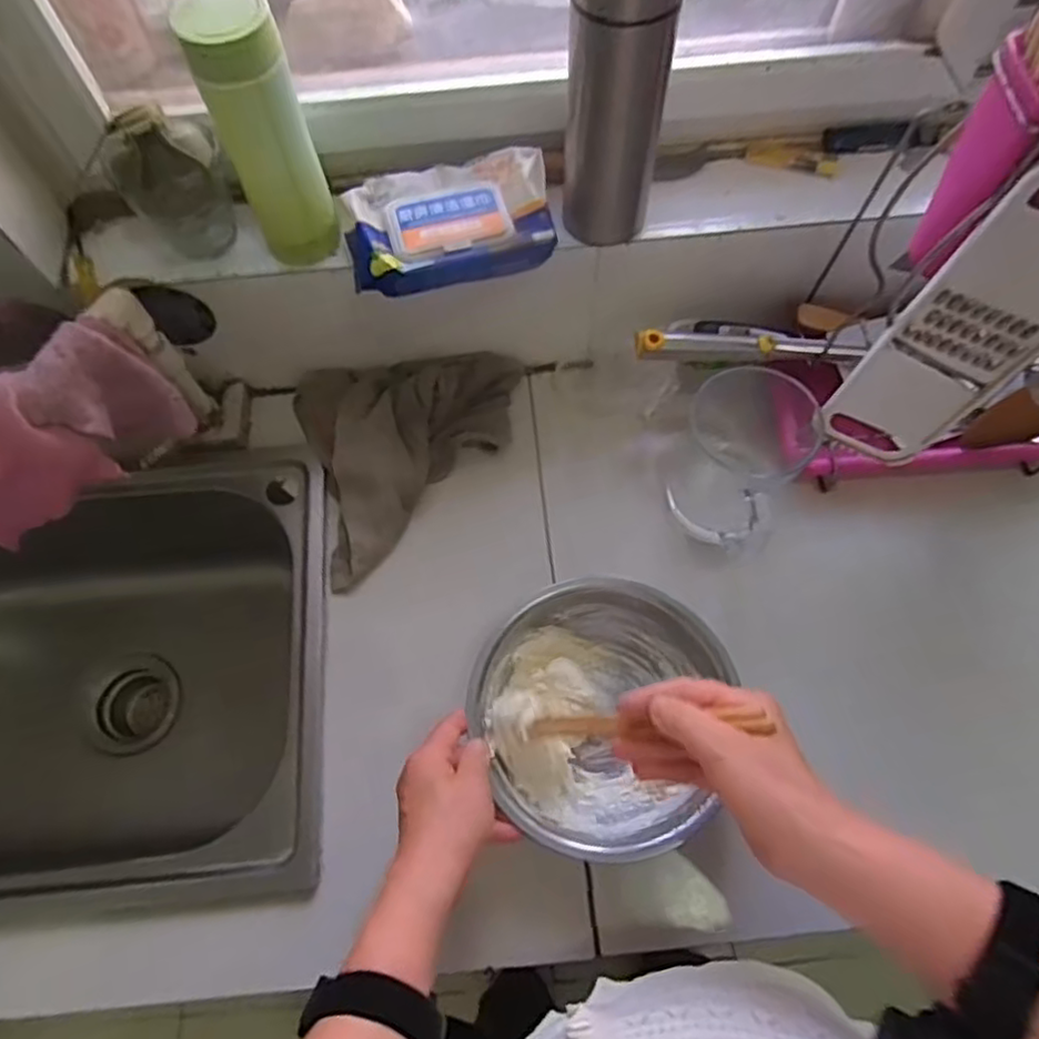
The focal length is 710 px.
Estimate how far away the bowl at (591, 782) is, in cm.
56.4
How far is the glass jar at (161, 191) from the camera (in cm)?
55.7
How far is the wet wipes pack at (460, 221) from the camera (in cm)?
57.8
